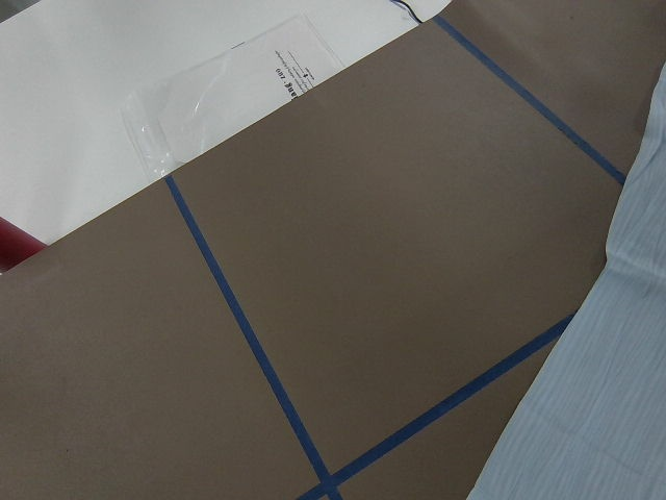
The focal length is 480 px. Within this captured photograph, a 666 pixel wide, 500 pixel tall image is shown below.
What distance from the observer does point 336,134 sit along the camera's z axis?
579 millimetres

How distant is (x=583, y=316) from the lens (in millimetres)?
441

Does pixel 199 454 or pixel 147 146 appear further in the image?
pixel 147 146

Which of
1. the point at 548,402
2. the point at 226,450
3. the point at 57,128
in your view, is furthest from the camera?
the point at 57,128

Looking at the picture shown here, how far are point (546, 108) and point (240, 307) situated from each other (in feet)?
1.319

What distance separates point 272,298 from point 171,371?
0.409 ft

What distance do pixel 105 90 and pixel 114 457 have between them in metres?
0.631

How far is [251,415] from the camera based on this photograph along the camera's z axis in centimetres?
45.8

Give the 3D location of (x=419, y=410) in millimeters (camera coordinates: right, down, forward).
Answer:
(77, 141, 433)

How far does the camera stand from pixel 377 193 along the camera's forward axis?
53.5 centimetres

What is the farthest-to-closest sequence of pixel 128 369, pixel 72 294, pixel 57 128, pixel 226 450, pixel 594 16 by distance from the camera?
pixel 57 128, pixel 594 16, pixel 72 294, pixel 128 369, pixel 226 450

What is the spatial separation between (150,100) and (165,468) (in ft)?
1.941

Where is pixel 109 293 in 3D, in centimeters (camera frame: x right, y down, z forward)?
(-25.0, 4.5, 54.2)

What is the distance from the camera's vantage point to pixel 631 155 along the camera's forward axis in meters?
0.500

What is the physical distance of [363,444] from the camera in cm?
43.0

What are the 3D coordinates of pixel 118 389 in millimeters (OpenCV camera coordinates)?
(-219, 138, 492)

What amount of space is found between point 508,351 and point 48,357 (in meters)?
0.474

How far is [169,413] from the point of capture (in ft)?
1.550

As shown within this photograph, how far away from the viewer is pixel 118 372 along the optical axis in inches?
19.67

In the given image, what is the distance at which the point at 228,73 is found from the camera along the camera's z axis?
79.7 cm

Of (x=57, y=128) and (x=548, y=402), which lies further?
(x=57, y=128)

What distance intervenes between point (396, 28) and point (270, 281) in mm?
499

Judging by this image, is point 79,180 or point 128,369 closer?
point 128,369
